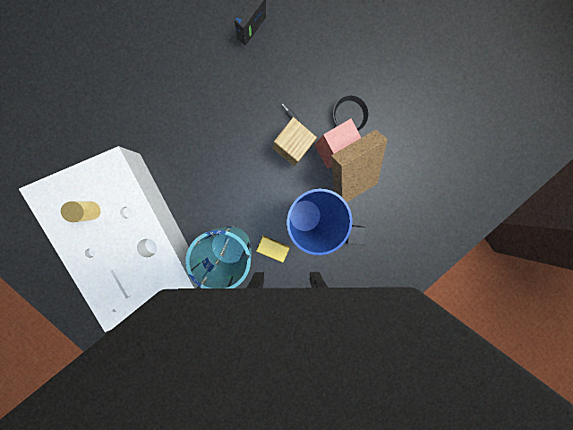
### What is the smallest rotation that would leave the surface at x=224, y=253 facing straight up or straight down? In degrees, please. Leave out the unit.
0

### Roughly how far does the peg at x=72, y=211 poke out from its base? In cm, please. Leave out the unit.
2.7

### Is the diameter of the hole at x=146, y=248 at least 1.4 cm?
Yes.

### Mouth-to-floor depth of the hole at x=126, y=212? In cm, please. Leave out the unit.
0.7

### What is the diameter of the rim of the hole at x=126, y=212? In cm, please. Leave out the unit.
1.6

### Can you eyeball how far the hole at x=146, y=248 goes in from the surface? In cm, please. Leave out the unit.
2.1

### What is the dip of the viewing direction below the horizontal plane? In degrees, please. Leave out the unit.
83

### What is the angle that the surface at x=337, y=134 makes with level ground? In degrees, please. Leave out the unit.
0

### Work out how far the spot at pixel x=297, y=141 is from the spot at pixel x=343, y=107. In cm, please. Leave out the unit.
11.3

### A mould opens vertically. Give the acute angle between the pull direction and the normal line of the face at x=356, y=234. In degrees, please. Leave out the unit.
0

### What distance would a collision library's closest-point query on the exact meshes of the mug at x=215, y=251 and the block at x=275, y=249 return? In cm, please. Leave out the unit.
0.9

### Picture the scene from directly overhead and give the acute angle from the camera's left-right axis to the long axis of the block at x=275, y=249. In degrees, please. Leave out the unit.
24

